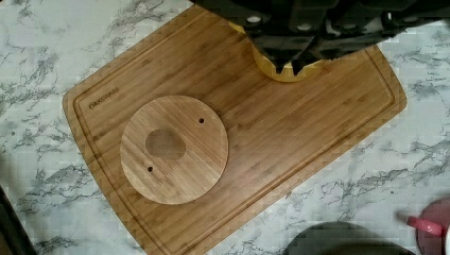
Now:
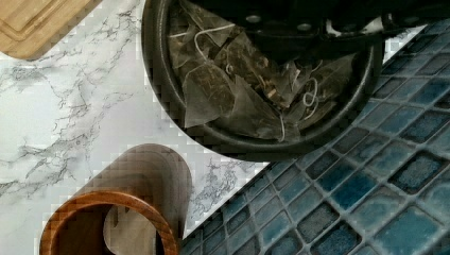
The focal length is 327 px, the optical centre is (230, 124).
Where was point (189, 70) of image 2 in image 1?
out of view
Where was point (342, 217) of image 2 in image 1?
out of view
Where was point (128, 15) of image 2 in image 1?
[250, 243]
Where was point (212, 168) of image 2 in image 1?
out of view
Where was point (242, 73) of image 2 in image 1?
out of view
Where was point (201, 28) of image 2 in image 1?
out of view
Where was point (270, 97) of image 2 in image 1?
out of view
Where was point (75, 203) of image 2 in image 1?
out of view
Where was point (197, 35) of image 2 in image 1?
out of view
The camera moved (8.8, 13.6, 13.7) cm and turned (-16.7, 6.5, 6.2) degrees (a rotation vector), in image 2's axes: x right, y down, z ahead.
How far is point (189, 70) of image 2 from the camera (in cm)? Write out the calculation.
Match in image 1: out of view, so can't triangulate
Depth by eye ≈ 20.4 cm
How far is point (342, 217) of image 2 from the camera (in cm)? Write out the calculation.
Match in image 1: out of view, so can't triangulate
Depth by eye ≈ 22.2 cm
